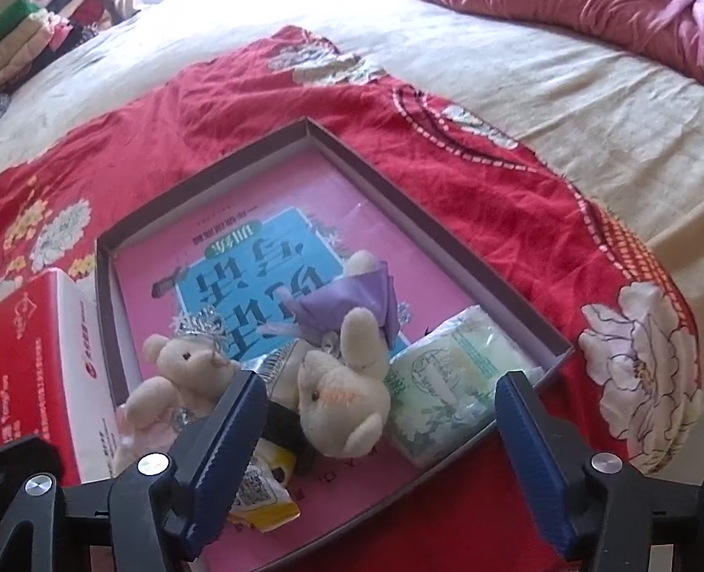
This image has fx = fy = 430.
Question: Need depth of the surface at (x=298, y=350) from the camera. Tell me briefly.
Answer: It's roughly 21.1 cm from the lens.

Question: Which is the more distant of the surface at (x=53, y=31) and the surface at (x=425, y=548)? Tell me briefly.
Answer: The surface at (x=53, y=31).

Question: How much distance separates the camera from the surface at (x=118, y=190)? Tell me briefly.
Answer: I'd estimate 43.9 cm.

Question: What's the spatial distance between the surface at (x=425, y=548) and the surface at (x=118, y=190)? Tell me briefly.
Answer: Just about 46.7 cm.

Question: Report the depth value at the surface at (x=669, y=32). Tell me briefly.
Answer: Around 36.4 cm.

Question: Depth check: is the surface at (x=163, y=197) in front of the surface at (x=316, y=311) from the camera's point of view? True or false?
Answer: false

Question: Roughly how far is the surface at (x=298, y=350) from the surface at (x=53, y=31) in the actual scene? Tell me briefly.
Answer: 200.4 cm or so.

